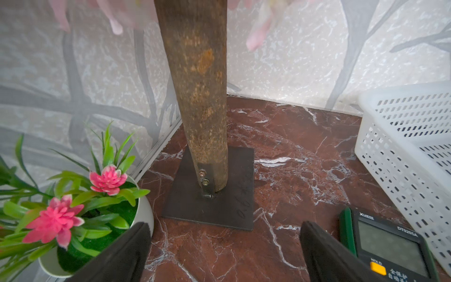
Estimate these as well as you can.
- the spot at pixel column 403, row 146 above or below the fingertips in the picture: above
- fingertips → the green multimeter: 23 centimetres
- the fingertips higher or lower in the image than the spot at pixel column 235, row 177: lower
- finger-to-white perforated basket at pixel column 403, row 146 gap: 23 centimetres
